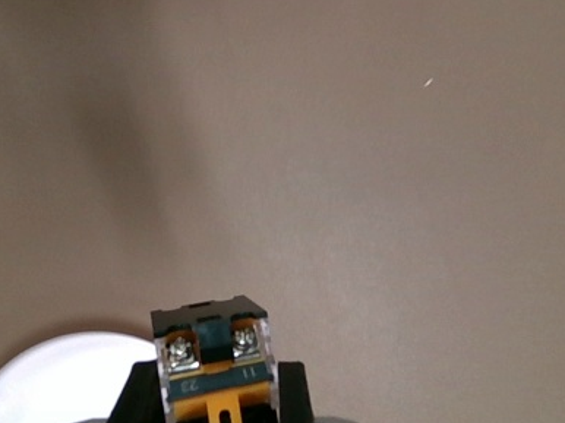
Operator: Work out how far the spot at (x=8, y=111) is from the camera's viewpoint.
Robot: Around 14.7 in.
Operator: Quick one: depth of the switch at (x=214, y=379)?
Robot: Around 5.6 in.
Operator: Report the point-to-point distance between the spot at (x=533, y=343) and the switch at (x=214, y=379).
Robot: Around 13.9 in.
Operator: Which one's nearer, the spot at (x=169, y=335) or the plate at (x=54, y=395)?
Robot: The spot at (x=169, y=335).
